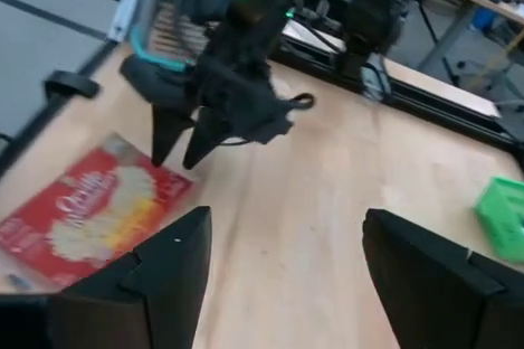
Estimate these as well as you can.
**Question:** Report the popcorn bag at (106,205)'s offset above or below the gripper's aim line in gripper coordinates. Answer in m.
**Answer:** 0.106 meters down.

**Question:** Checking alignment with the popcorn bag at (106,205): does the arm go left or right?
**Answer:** Left!

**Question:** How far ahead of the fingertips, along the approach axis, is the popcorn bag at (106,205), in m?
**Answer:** 0.211 meters.

